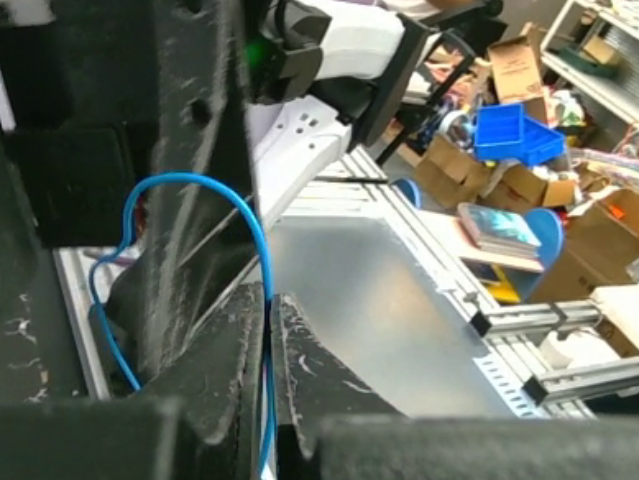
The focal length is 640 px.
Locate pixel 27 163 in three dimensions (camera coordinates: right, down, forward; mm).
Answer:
(-104, -27, 221)

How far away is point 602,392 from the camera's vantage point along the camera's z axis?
2.819 ft

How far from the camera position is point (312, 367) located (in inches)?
3.83

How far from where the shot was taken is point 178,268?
185 mm

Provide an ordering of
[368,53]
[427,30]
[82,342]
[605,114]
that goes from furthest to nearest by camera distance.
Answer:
[605,114]
[82,342]
[427,30]
[368,53]

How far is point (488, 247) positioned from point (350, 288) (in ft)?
3.922

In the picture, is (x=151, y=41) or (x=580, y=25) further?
(x=580, y=25)

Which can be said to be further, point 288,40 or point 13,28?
point 288,40

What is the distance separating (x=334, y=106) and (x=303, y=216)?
0.393m

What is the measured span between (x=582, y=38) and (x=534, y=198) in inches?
82.45

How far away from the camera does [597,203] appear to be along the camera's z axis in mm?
2785

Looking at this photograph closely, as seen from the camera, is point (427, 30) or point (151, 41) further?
point (427, 30)

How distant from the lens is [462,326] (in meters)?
0.872

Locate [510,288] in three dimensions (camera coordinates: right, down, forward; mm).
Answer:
(588, 149, 2027)

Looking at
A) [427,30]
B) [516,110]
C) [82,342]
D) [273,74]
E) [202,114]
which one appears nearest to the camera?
[202,114]

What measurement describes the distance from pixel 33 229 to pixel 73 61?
2.67 inches

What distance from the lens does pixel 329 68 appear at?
45.0cm

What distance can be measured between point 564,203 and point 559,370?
7.647 feet

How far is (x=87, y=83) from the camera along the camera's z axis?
20.7 cm

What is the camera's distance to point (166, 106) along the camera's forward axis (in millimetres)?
185

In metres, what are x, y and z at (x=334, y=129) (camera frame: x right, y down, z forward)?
(0.012, -0.095, 0.548)

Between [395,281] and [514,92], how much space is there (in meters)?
2.748

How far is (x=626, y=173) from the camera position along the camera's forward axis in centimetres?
357.6
